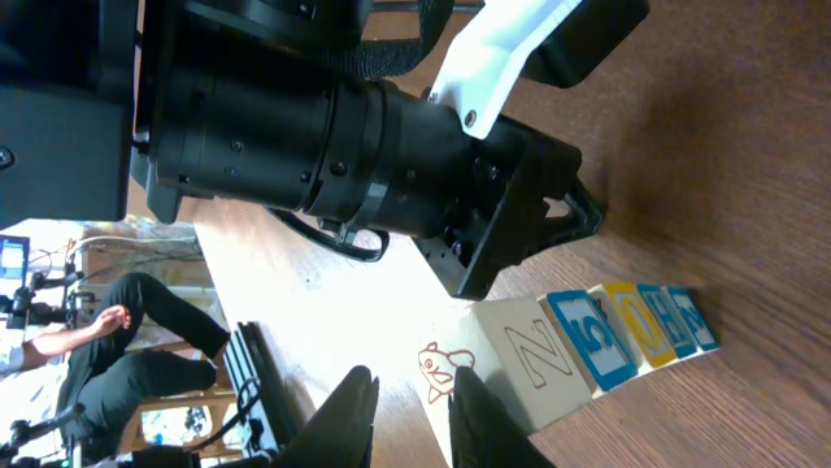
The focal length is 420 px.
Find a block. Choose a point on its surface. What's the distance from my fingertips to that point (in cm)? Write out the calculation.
Where the fingertips would meet: pixel (410, 387), depth: about 9.5 cm
Block: pixel (595, 349), depth: about 11.7 cm
Forward = object depth - fingertip depth = 11.7 - 9.5 = 2.2 cm
Right of the fingertips: about 5.1 cm
Down from the fingertips: about -0.2 cm
Total distance = sqrt(forward^2 + right^2 + down^2) = sqrt(2.2^2 + 5.1^2 + (-0.2)^2) = 5.6 cm
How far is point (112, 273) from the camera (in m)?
1.83
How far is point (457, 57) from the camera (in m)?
0.17
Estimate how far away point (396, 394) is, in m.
0.33
